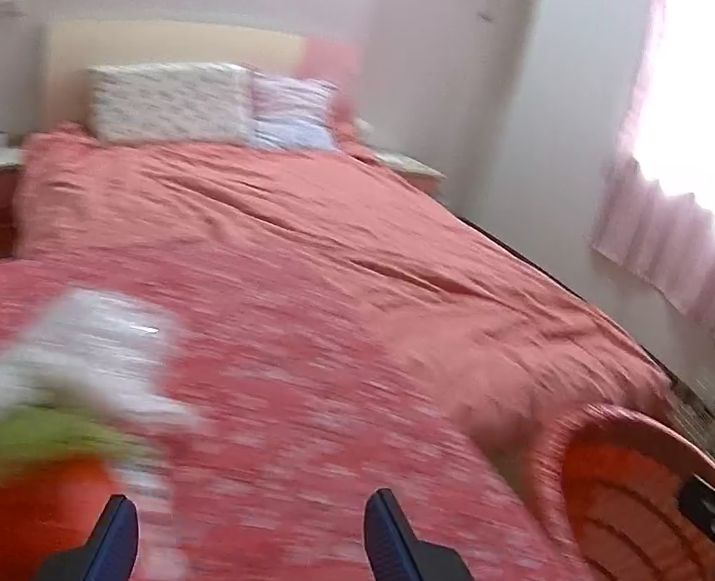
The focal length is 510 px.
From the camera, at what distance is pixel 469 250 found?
1.578 m

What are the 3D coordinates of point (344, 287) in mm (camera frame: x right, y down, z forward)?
(-28, -6, 1114)

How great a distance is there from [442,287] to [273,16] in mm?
1777

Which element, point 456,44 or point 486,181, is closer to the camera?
point 456,44

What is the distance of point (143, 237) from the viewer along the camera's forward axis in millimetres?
1129

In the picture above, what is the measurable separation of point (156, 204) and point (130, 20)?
3.848 feet

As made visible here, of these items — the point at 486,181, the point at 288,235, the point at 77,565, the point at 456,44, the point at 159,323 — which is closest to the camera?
the point at 77,565

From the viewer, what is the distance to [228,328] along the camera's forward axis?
0.388 meters

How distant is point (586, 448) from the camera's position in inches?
17.31

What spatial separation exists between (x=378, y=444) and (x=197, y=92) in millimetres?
2079

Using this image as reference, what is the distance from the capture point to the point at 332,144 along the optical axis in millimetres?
2382

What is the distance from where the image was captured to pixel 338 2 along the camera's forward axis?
7.842ft

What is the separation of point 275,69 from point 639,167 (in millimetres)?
1884

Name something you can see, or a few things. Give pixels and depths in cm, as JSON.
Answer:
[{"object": "orange basket", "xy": [630, 524], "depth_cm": 45.5}, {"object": "bed", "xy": [297, 266], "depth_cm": 51.9}]

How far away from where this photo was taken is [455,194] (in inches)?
133.19

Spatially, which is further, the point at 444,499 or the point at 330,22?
the point at 330,22

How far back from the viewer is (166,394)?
0.995ft

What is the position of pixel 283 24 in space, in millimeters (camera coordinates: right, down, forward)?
(-299, -1343, 2312)
